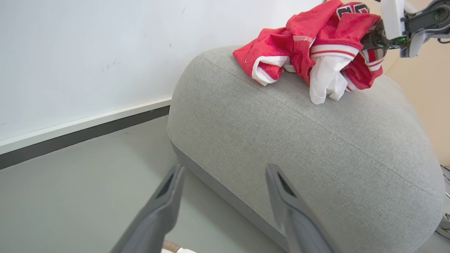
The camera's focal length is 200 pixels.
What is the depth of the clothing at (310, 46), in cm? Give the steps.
Physical size ≈ 15.7 cm
Opposite edges: (297, 14), (332, 98)
Size in the image = √((332 - 297)² + (98 - 14)²) = 91 px
Distance = focal length · physical size / size in the image = 200 · 15.7 / 91 = 34.5 cm
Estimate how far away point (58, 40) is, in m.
0.381
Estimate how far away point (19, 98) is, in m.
0.384
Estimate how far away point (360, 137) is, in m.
0.313
